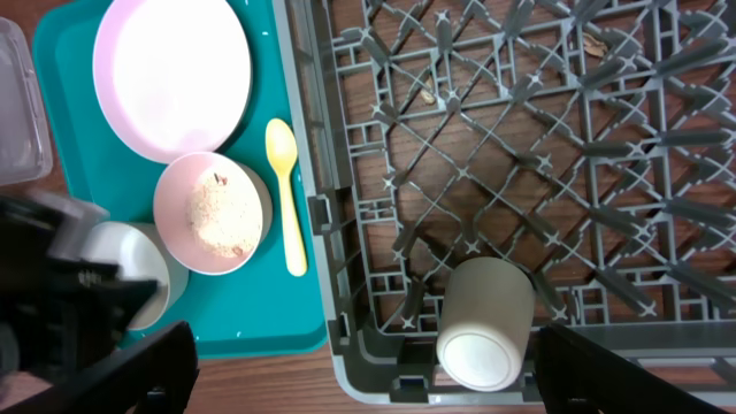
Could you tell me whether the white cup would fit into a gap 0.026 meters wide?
no
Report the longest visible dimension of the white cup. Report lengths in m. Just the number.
0.103
